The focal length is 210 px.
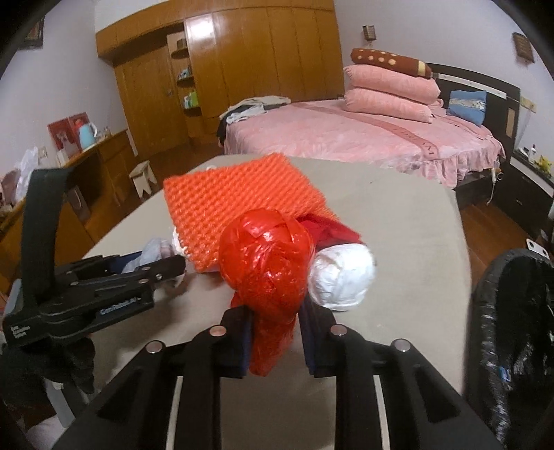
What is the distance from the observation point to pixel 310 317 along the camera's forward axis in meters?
0.09

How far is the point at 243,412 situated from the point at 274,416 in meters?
0.02

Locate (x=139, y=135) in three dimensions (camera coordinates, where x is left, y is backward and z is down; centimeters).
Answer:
(226.9, -268.3, -167.1)

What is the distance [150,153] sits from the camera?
2952 mm

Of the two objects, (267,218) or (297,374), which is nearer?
(267,218)

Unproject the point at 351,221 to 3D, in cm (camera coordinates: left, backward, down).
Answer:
(-9.5, -26.1, -2.0)

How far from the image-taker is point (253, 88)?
2.48 metres

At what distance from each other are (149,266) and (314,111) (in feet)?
4.65

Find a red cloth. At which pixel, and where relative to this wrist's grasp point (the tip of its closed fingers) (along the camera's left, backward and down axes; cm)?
(332, 228), offset (-5.0, -6.3, -4.4)

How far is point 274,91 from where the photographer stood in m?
2.60

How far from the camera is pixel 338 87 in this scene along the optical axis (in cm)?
277.7

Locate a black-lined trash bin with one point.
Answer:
(516, 329)

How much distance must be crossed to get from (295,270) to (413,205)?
276 mm

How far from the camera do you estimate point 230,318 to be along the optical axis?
8.7cm

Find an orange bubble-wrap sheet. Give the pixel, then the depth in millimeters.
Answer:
[239,197], 193 millimeters

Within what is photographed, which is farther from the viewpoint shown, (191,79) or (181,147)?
(181,147)

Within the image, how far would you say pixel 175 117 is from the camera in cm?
273.6

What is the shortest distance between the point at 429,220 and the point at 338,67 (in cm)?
365.1

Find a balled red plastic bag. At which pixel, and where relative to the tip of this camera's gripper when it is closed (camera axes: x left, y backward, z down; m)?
(266,263), offset (0.005, 0.041, -0.025)

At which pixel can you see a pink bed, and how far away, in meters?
(363, 138), 0.696 meters

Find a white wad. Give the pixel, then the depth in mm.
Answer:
(342,277), 144 mm

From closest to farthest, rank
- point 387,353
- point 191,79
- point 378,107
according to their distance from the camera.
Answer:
point 387,353
point 378,107
point 191,79

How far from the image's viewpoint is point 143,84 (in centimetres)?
218.9
